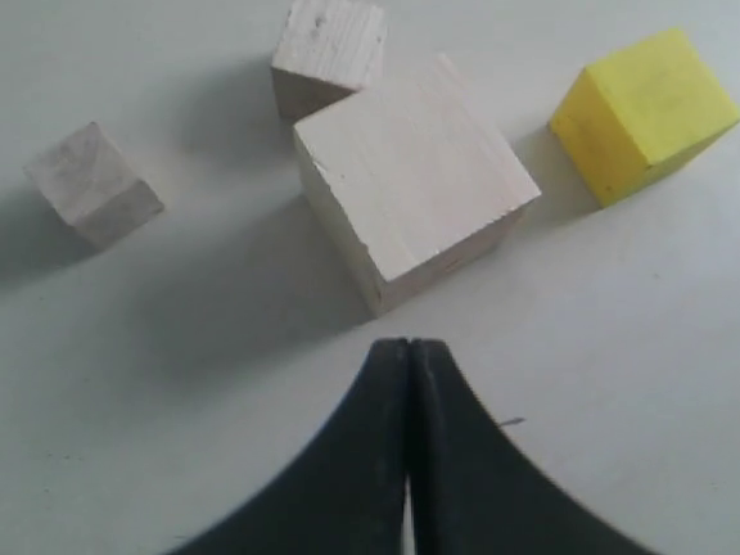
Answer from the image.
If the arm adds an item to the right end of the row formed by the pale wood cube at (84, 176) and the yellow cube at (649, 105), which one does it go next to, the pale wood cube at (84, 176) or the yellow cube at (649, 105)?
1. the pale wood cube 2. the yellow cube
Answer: 2.
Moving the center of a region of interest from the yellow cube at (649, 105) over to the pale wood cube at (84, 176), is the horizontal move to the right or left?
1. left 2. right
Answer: 1.
